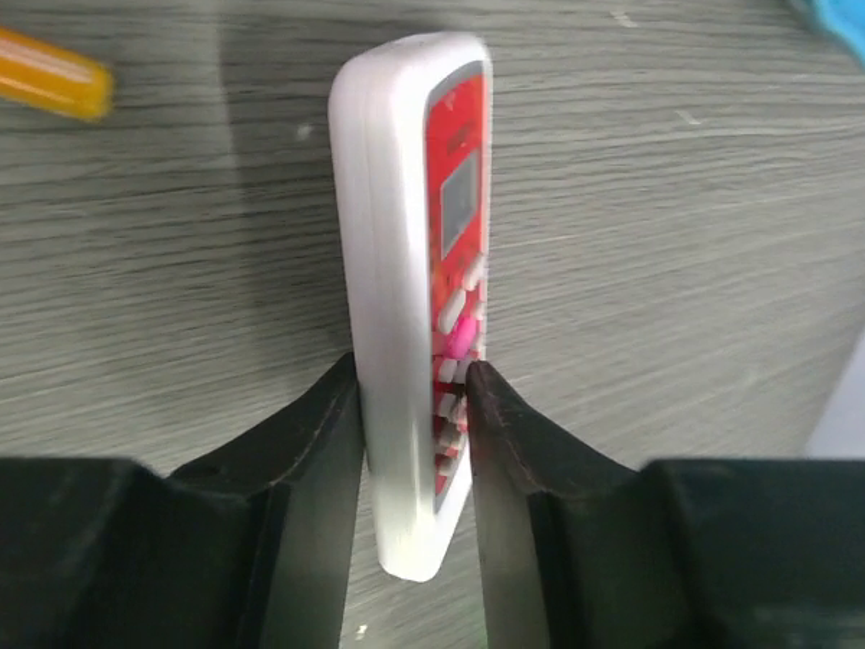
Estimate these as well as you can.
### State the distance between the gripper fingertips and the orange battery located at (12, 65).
Around 10.3 cm

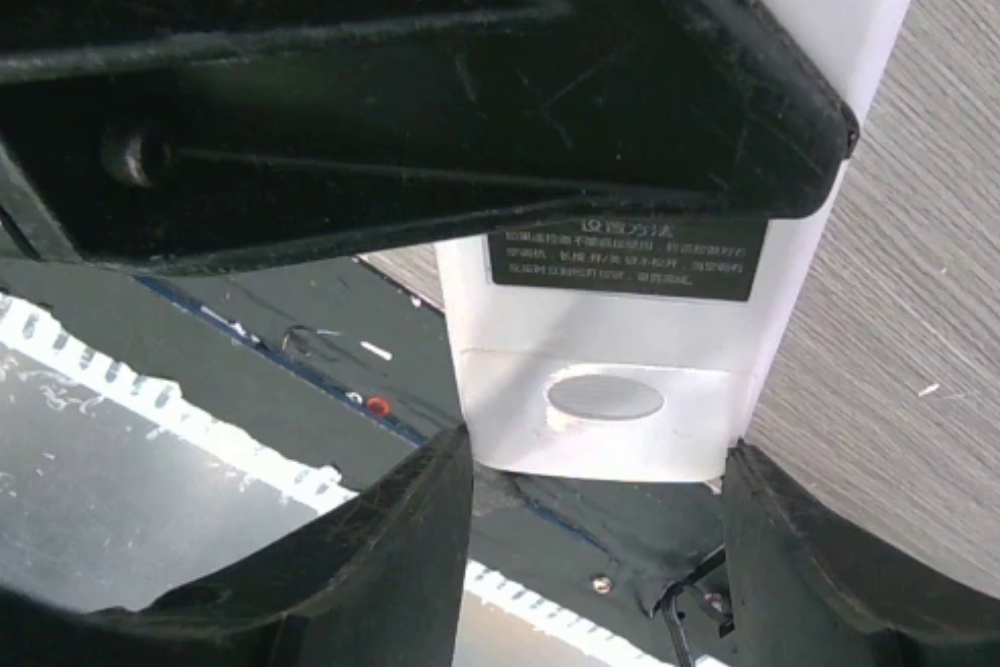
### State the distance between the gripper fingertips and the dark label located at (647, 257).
Around 5.3 cm

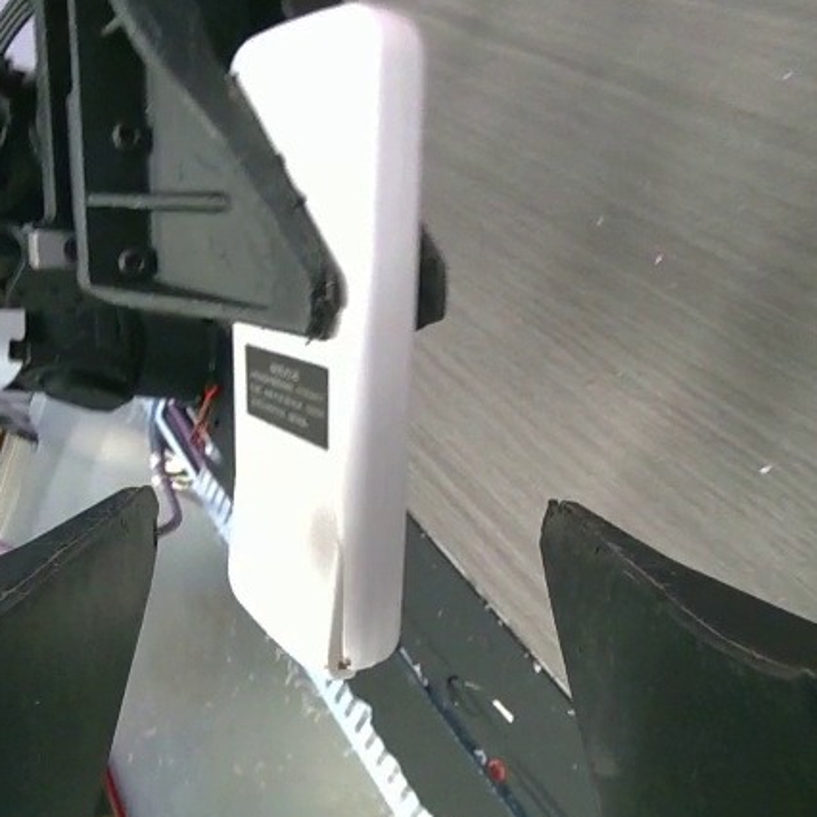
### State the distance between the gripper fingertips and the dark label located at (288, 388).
Around 2.9 cm

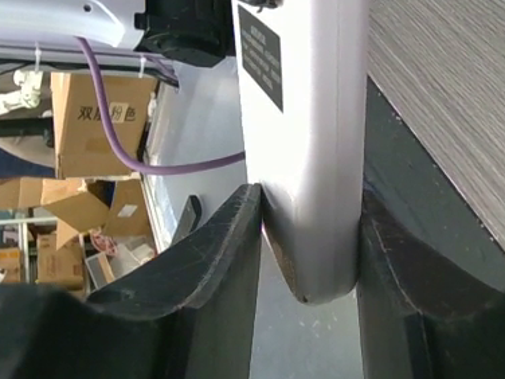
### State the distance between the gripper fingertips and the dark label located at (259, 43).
Around 5.0 cm

